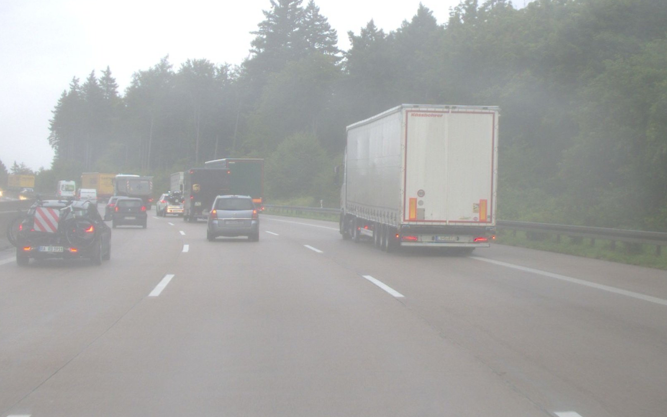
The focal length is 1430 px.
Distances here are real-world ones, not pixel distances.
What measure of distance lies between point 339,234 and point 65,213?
997cm

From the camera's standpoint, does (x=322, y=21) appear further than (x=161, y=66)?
Yes

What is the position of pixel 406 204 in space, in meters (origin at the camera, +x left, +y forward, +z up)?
(-1.87, 36.64, 0.11)

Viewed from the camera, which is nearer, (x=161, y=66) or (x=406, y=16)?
(x=161, y=66)

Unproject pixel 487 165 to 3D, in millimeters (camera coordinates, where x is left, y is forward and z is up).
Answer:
(-3932, 36652, 1096)

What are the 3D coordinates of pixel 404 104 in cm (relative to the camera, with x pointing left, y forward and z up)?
(-183, 3671, 264)

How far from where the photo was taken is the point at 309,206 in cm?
3660

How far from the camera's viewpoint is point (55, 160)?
93.3ft

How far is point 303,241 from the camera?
36617 mm

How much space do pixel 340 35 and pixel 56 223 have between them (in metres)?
10.9

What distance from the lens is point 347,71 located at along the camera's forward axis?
36555 millimetres

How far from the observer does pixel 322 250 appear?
36.6 m

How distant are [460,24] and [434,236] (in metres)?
5.39

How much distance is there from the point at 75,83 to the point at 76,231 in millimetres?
2946

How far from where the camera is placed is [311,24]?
3624 cm

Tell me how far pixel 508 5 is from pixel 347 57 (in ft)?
14.0

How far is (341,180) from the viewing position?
3669 cm

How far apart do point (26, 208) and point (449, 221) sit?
12291 millimetres

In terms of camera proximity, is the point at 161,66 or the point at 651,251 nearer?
the point at 161,66

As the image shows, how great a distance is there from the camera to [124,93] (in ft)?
93.5

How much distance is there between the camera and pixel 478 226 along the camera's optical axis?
36.7m
